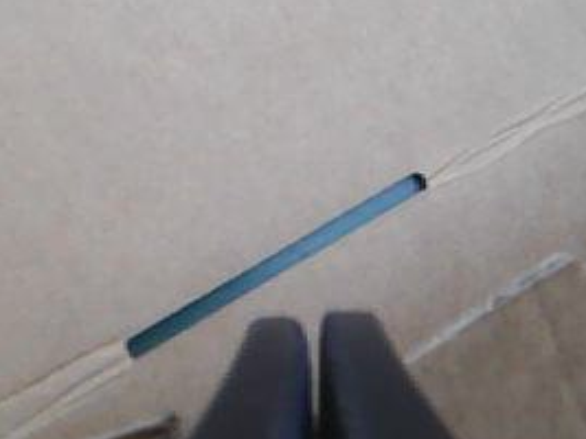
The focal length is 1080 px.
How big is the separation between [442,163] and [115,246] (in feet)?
0.194

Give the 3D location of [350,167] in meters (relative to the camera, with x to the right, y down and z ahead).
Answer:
(0.010, -0.009, 0.192)

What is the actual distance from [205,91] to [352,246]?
0.123 ft

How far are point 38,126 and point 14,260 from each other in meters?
0.023

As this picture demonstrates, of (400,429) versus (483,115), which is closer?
(400,429)

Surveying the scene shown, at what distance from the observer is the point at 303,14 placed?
0.632 ft

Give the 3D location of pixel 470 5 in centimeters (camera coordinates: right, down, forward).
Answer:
(3.3, -3.9, 19.6)

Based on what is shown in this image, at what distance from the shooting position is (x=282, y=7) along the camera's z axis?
0.192 metres

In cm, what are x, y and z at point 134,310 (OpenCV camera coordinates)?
(-2.7, 1.5, 18.6)

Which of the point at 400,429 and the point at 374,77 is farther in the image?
the point at 374,77

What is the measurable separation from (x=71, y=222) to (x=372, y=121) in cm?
5.5

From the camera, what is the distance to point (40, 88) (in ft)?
0.613

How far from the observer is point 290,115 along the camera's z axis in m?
0.191

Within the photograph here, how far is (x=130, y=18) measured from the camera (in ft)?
0.622

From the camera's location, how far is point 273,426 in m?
0.093

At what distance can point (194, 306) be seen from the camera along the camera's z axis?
0.187 m

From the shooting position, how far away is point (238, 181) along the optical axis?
0.189 metres

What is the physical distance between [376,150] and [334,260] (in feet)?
0.068

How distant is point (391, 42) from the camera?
7.64 inches
